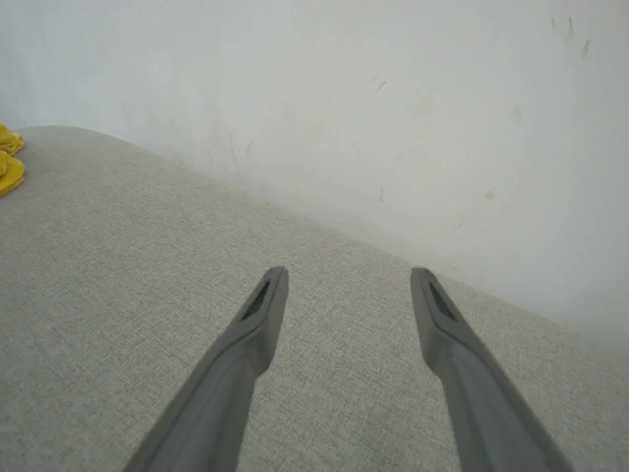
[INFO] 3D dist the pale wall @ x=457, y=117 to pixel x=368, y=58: 11 cm
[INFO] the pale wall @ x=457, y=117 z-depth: 30 cm
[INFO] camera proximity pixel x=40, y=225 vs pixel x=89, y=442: Pixel x=89, y=442
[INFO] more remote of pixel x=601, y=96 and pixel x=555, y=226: Pixel x=555, y=226
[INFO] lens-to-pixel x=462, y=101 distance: 29 cm
